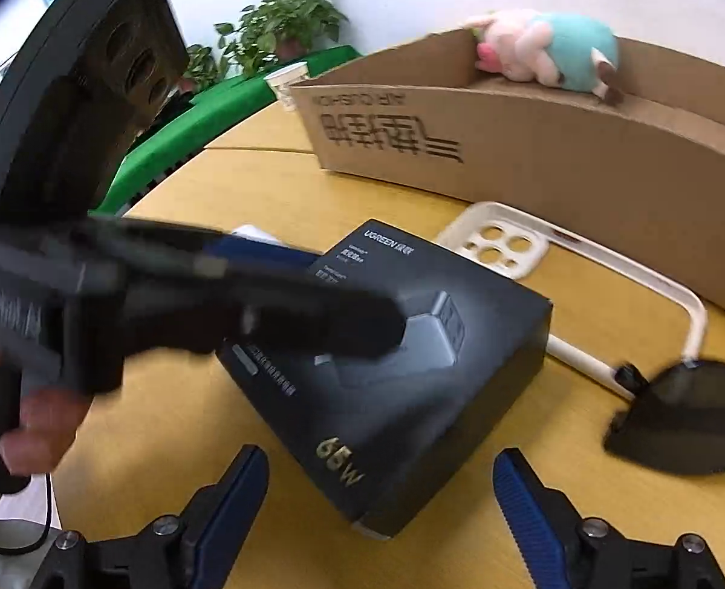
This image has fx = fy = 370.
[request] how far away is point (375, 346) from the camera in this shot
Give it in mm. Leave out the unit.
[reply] 95
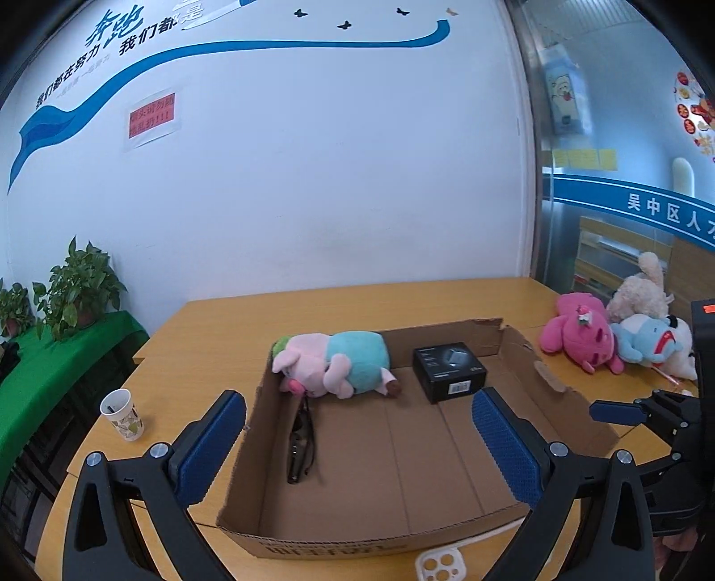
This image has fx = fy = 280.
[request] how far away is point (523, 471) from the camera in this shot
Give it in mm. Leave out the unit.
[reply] 64
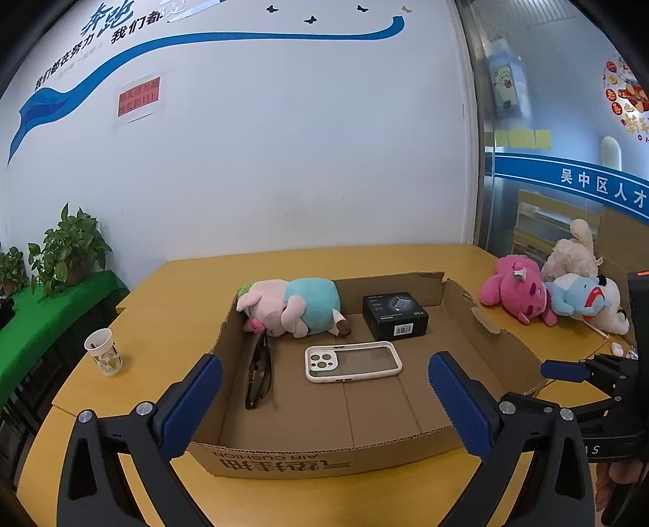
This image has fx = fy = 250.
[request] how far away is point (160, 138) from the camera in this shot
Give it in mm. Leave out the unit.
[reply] 708
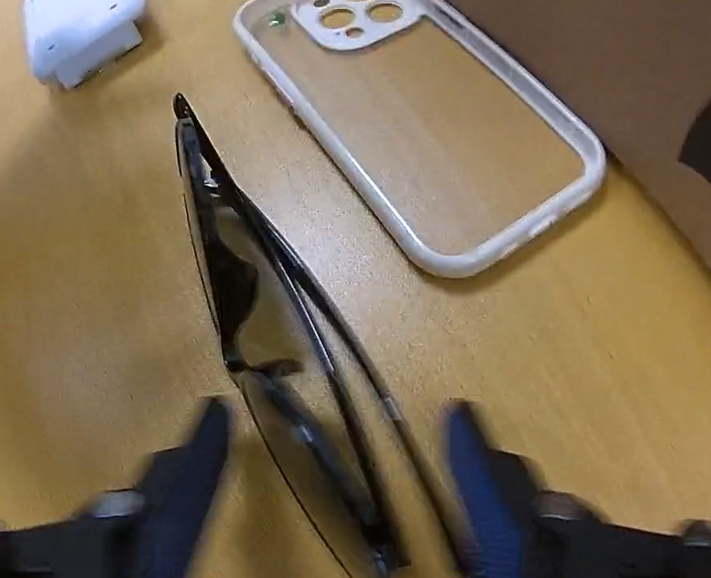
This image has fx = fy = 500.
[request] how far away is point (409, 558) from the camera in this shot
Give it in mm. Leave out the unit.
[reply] 128
